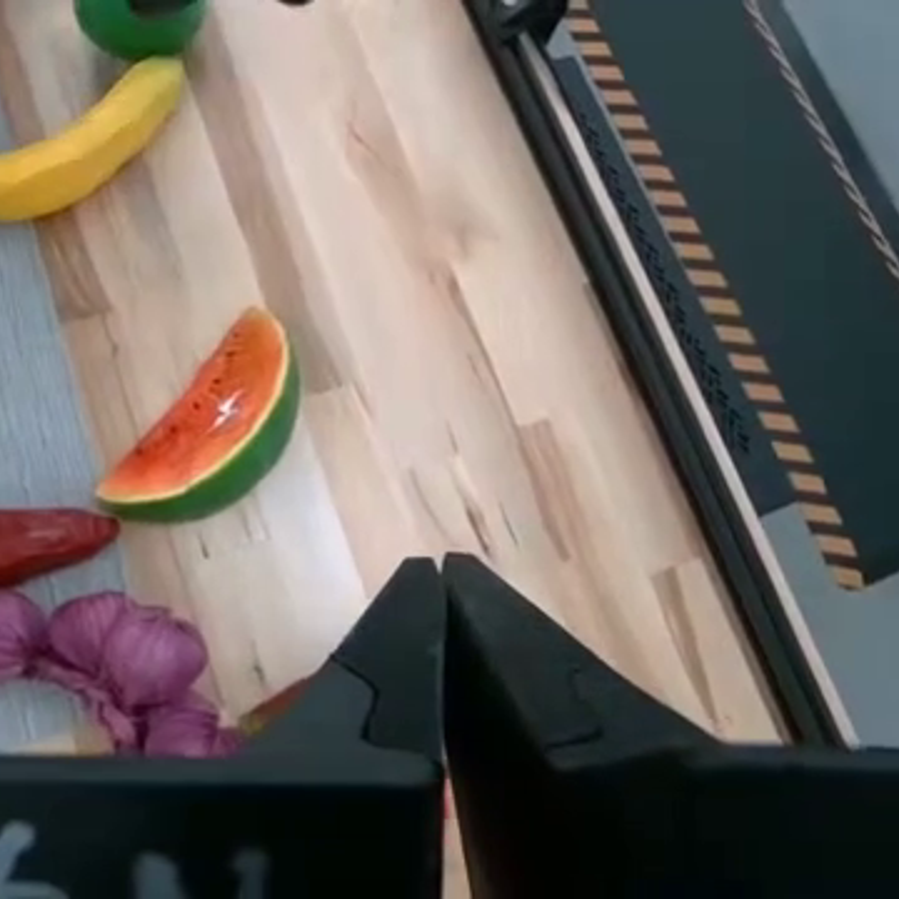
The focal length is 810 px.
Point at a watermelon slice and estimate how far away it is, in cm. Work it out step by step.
Position in the image: (211, 428)
Opposite edges: (148, 520), (291, 350)
Size in the image = √((291 − 148)² + (520 − 350)²) = 222 px
Actual size ≈ 12.6 cm
Distance from the camera = focal length × actual size ÷ size in the image = 810 × 12.6 ÷ 222 = 46.0 cm
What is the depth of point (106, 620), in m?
0.385
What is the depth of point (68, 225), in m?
0.504
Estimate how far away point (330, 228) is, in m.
0.542
